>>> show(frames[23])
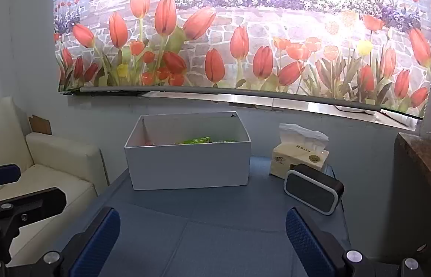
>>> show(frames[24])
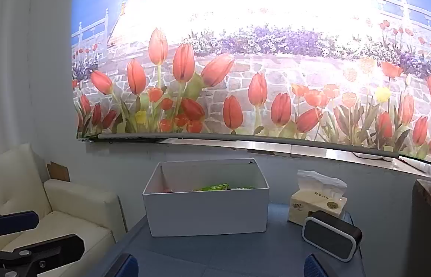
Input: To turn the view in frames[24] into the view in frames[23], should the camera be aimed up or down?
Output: down
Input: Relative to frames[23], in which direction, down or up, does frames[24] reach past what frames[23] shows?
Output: up
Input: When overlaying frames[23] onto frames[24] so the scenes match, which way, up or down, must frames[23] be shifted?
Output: down
